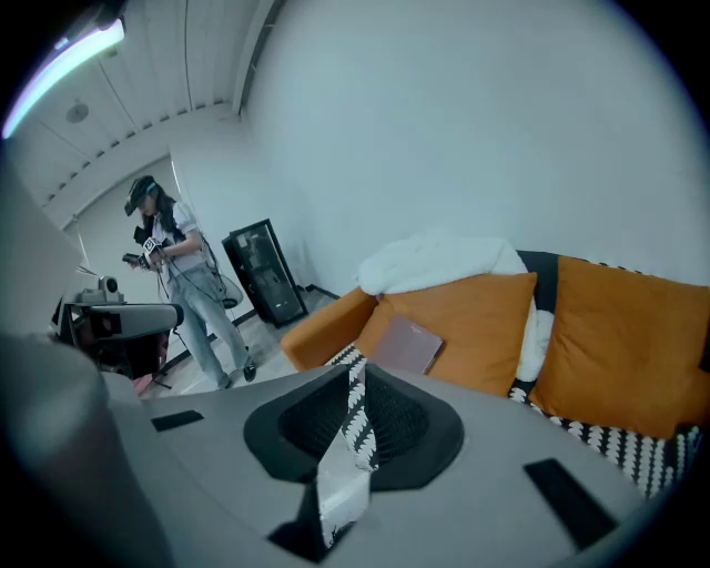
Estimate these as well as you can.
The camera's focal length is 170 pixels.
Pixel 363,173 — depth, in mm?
approx. 717mm
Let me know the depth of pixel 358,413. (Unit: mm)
approx. 414mm
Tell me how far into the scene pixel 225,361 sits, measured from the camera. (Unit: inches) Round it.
approx. 53in
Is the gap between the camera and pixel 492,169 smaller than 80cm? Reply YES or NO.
YES
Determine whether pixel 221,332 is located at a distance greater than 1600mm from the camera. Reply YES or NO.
NO
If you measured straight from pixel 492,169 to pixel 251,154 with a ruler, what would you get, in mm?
approx. 2443mm
